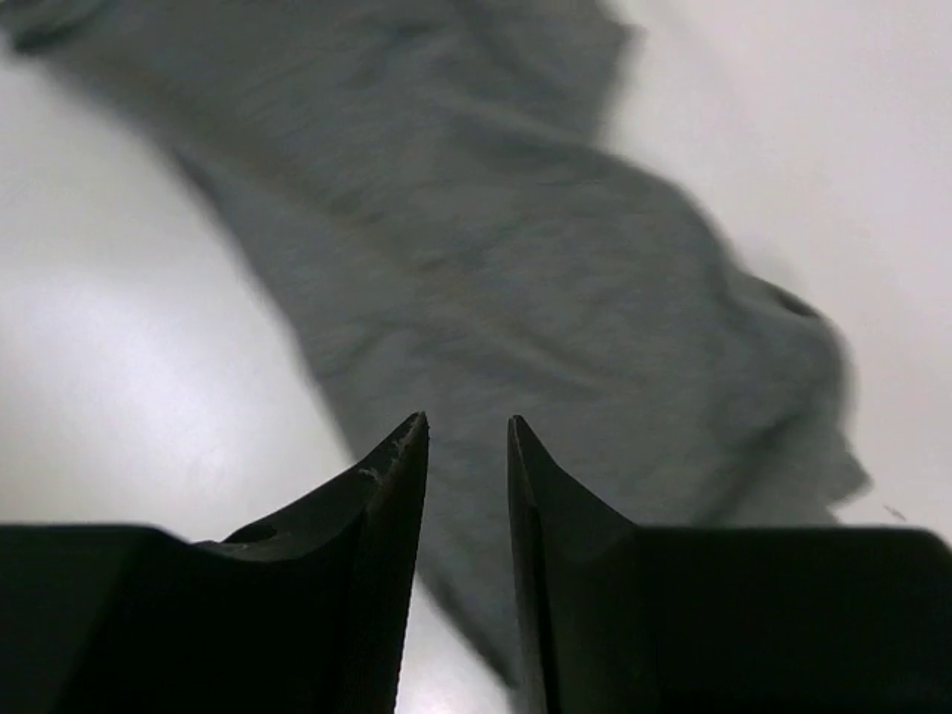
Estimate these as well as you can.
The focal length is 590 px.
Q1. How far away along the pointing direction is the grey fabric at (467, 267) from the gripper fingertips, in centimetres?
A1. 13.8

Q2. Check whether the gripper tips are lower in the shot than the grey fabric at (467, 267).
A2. yes

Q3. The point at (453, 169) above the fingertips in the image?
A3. yes

